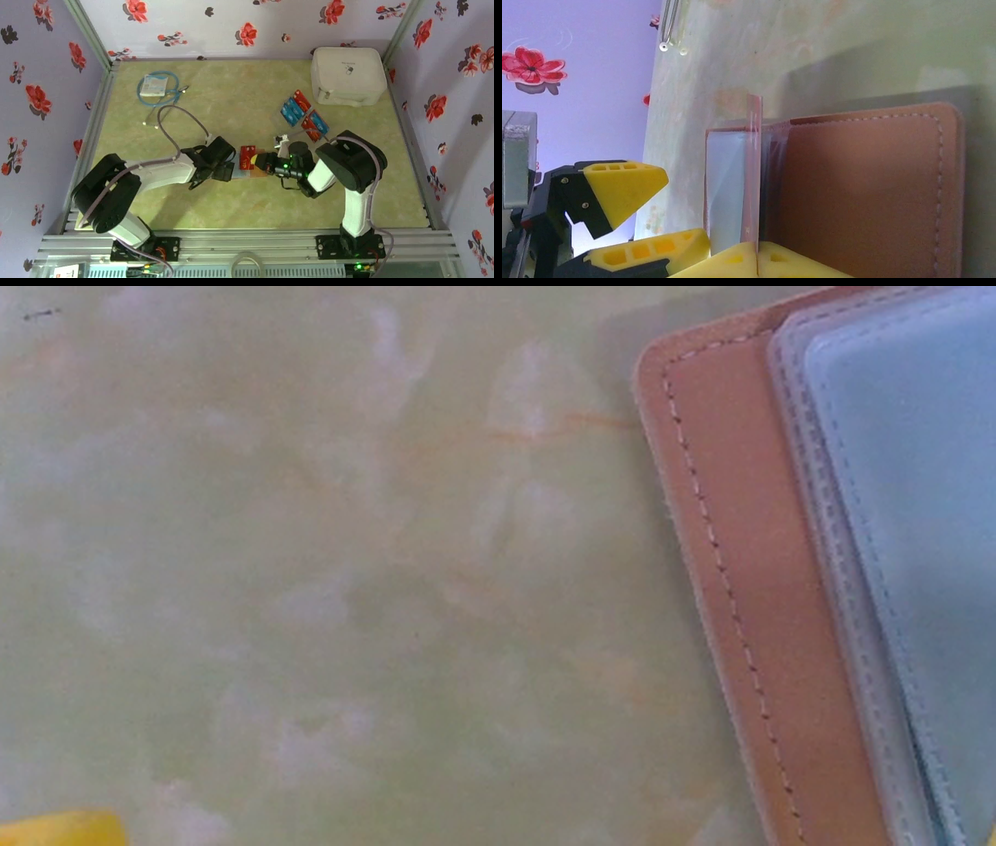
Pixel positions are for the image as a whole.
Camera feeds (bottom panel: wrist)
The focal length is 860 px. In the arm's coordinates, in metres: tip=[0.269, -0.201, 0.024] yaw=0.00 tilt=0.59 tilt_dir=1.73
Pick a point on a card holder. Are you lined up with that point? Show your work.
Card holder: pixel (754, 645)
Where the gripper would land: (565, 780)
Offset right in the picture ≈ 0.023 m
Offset up in the picture ≈ 0.017 m
Picture right, in the arm's axes = (cos(yaw), sin(yaw)) = (cos(0.00), sin(0.00)) = (1.000, 0.000)
Picture up, in the arm's axes = (-sin(yaw), cos(yaw)) = (0.000, 1.000)
Move = offset right · picture right + offset up · picture up = 0.023 · (1.000, 0.000) + 0.017 · (0.000, 1.000) = (0.023, 0.017) m
New position = tip + move = (0.269, -0.201) + (0.023, 0.017) = (0.292, -0.184) m
Length of the move = √(0.023² + 0.017²) = 0.029 m
Lined up (within 0.02 m)? 0.029 ≥ 0.02, so no
